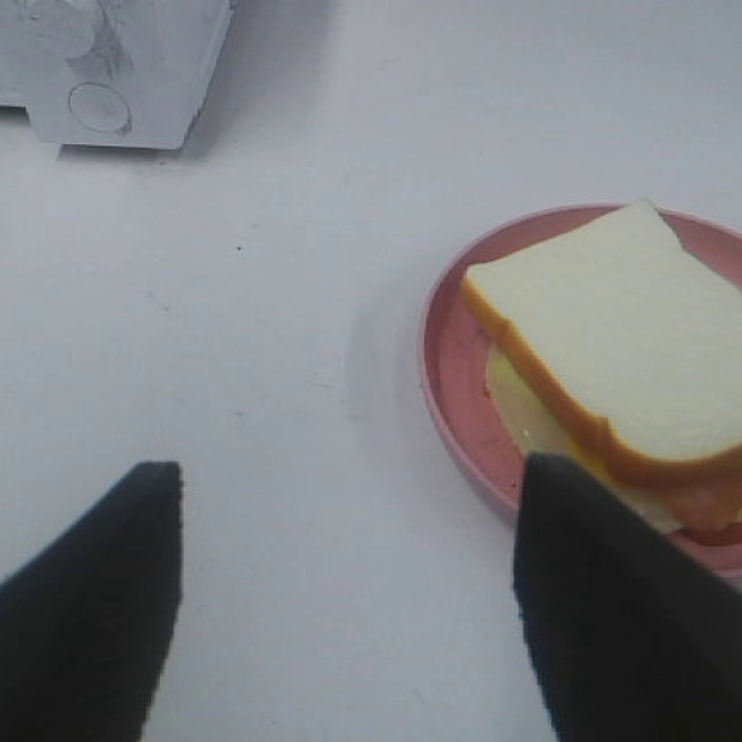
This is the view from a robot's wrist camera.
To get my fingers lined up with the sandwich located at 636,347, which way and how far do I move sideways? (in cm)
right 12.7cm
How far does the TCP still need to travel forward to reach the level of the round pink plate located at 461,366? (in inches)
approximately 10.8in
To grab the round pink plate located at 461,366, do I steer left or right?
right
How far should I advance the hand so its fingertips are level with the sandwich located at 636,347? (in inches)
approximately 9.0in
